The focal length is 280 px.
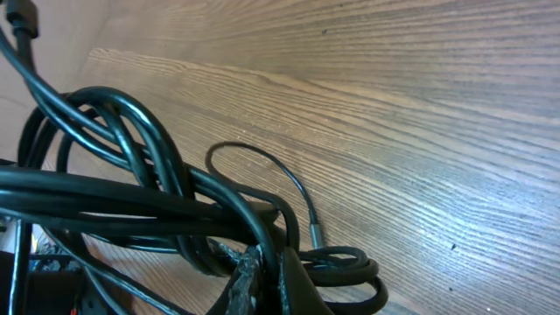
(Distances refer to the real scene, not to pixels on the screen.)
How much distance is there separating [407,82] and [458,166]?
0.302ft

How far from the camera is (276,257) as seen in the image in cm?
8.8

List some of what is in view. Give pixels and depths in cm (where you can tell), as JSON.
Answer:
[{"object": "cables", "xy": [131, 192]}, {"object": "metal plug", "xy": [312, 232], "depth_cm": 26.8}]

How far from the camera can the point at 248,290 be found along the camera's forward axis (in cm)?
6.4

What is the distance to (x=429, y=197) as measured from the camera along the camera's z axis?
0.227 meters

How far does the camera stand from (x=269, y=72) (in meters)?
0.373

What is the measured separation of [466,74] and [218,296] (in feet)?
1.059

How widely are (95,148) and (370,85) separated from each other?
258 mm

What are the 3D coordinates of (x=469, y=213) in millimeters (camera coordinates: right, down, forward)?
(143, 43, 209)

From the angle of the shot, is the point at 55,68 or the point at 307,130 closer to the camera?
the point at 307,130

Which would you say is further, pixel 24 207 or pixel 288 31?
pixel 288 31

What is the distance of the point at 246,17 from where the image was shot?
44.2 cm

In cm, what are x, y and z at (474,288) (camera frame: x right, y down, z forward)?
(13.6, 9.1, 19.4)

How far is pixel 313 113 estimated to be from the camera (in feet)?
1.033

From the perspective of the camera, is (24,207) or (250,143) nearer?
(24,207)

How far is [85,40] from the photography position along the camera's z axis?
805 millimetres

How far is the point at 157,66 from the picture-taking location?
0.554 metres

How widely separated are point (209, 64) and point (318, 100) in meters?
0.226
